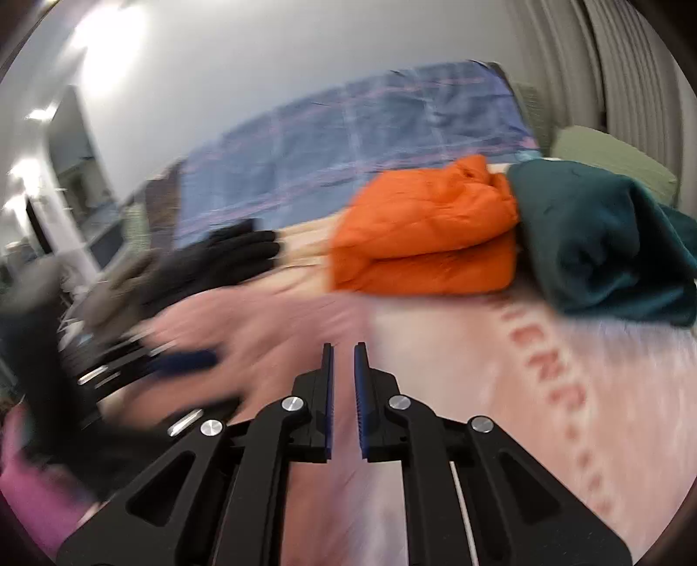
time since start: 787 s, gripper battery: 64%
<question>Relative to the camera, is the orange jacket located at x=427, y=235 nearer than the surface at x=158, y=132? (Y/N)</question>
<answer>Y.</answer>
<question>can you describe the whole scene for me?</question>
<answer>a black gripper points toward a bed or couch covered in pale pink fabric with some red lettering on it. a puffy orange bundle and a dark teal one sit on top, with a blue plaid cloth draped behind them. there's more dark and pink stuff on the left, and grey curtains at the back right.</answer>
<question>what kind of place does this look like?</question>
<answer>indoors, by a bed or couch</answer>
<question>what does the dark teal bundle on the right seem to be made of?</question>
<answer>soft fabric</answer>
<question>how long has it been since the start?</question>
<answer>787 s</answer>
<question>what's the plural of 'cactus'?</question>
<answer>cacti or cactuses</answer>
